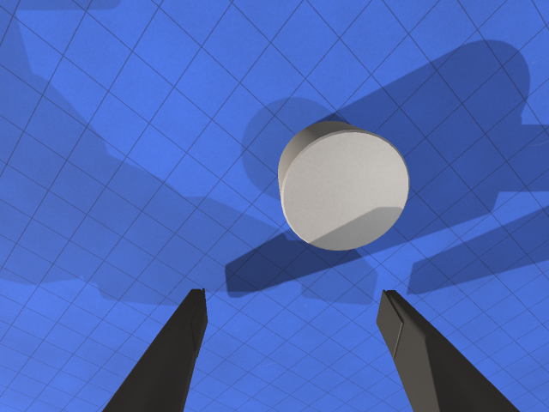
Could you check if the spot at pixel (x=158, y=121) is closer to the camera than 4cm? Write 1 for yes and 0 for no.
0
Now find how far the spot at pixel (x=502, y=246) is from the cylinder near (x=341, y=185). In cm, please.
9.1cm.
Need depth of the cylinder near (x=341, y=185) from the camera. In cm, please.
7.3cm.
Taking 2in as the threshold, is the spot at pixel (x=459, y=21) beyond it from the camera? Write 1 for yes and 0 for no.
1
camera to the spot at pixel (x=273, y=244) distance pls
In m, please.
0.109m.
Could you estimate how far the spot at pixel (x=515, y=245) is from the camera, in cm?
11.3cm.
